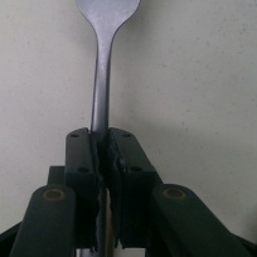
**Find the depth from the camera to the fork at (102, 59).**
91 millimetres

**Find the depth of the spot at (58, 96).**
126 millimetres

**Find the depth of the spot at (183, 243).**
57 millimetres

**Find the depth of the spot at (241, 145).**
115 millimetres

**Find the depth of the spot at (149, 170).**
77 millimetres

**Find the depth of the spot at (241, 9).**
111 millimetres

